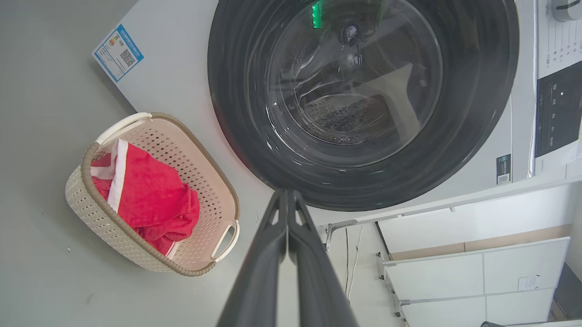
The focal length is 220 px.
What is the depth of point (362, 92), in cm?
40.4
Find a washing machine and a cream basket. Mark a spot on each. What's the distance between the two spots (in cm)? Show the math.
Washing machine: at (374, 103), depth ≈ 40.7 cm
Cream basket: at (152, 131), depth ≈ 40.2 cm
Difference in the image plane ≈ 41.4 cm
Depth difference = 40.7 − 40.2 = 0.5 cm
Straight-line distance = √(difference in the image plane² + depth difference²) = √(41.4² + 0.5²) = 41.4 cm
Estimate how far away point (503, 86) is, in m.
0.281
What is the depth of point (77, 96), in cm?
39.9
